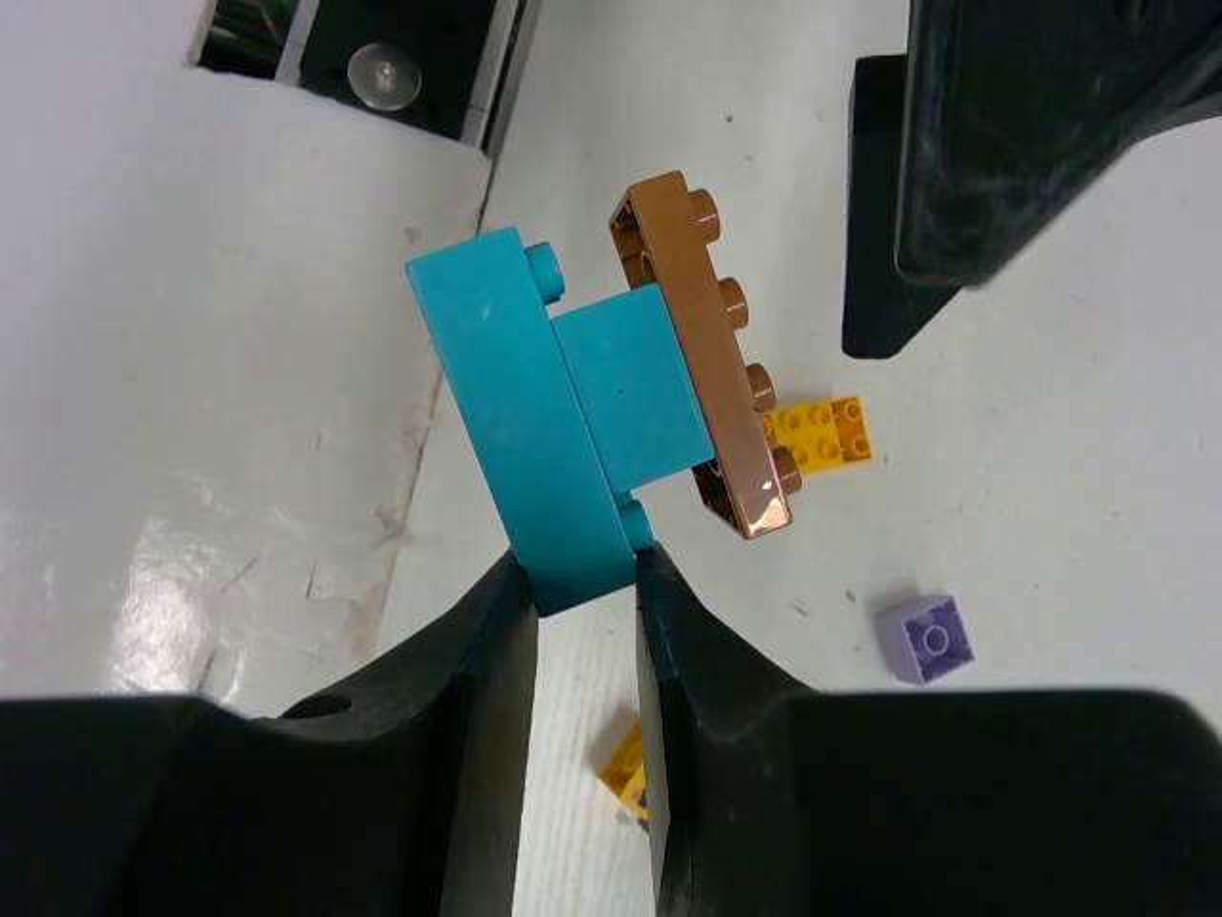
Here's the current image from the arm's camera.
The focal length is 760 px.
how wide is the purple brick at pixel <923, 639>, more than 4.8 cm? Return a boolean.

false

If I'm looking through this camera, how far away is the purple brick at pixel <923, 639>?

33.9 cm

